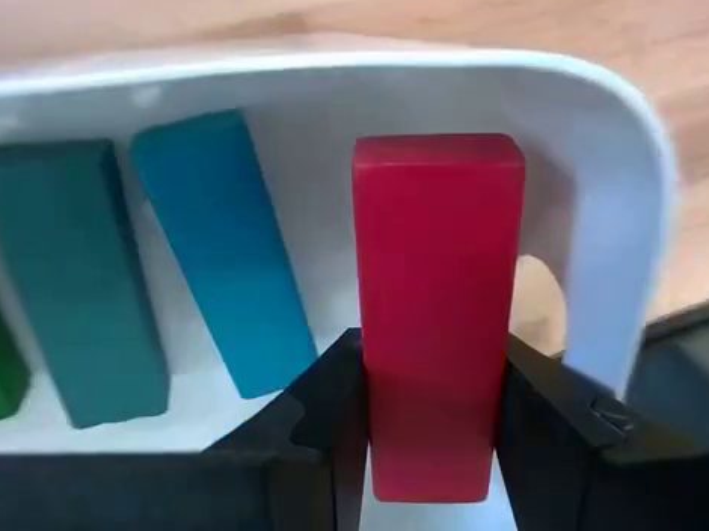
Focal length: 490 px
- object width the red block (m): 0.024
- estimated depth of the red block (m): 0.079
